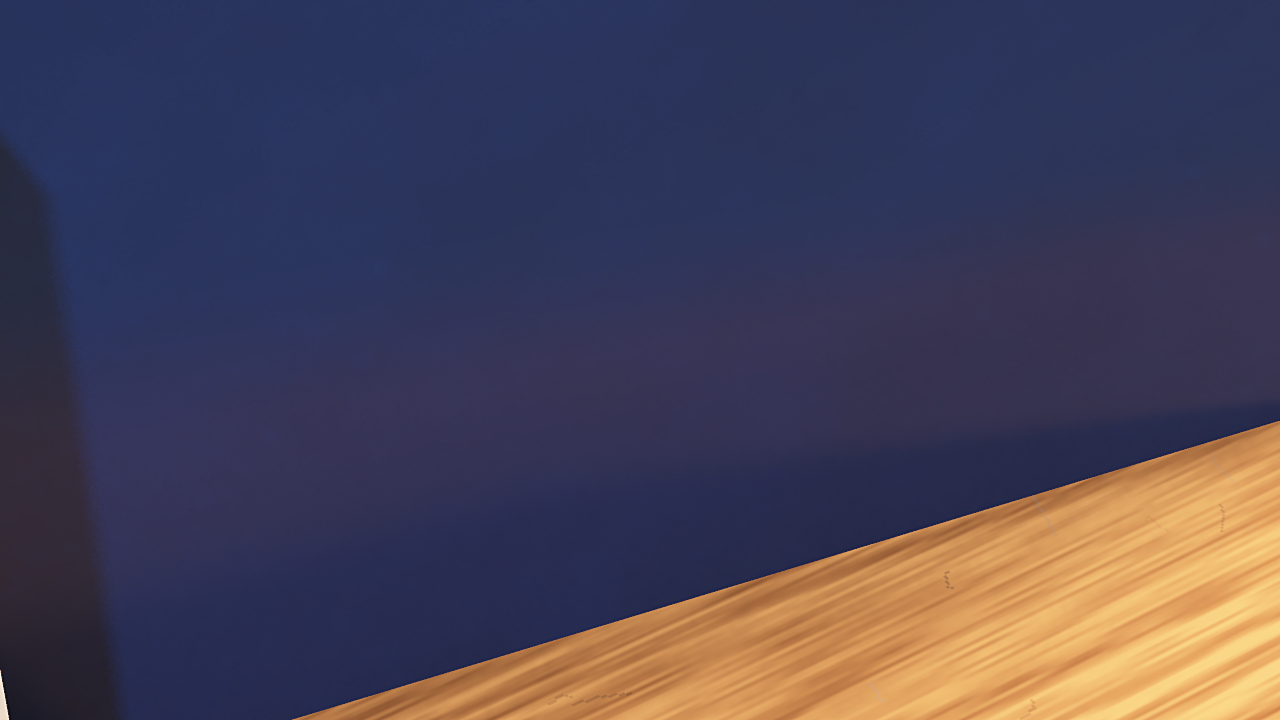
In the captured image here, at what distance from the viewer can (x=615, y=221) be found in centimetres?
55.4

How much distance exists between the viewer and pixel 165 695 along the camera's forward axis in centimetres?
59.0

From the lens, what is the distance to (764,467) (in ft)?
2.033

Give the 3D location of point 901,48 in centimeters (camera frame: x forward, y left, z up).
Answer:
(55.5, -4.9, 5.8)

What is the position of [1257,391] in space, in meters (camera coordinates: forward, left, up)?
(0.673, -0.140, -0.007)

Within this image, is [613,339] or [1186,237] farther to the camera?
[1186,237]

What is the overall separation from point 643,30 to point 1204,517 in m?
0.206

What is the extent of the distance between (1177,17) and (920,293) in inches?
2.97

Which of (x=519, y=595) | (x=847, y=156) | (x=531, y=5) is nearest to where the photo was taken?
(x=531, y=5)

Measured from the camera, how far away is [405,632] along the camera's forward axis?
608mm

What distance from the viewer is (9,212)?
1.625 feet

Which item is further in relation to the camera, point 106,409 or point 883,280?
point 883,280

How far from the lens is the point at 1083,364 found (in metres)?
0.640

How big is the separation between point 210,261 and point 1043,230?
0.179m

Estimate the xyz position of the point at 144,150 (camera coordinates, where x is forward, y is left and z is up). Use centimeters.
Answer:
(49.8, 8.3, 3.5)

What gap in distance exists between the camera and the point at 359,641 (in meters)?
0.604

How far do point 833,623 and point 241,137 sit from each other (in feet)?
0.637

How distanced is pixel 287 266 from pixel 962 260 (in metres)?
0.148

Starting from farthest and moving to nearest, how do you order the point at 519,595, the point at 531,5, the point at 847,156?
the point at 519,595
the point at 847,156
the point at 531,5

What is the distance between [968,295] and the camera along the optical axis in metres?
0.610

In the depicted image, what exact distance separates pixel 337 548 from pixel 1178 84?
191 millimetres

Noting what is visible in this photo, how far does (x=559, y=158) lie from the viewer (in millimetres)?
538

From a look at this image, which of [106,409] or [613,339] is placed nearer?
[106,409]
